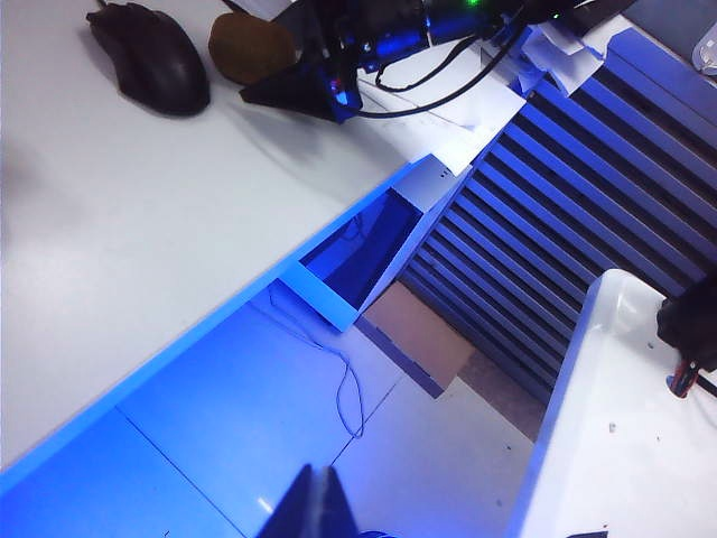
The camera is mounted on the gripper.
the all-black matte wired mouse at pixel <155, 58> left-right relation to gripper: left
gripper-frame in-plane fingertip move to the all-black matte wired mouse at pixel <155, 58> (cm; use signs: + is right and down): -14.7, -3.4
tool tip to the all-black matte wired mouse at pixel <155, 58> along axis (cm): 32.9
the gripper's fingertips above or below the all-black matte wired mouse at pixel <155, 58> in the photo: below
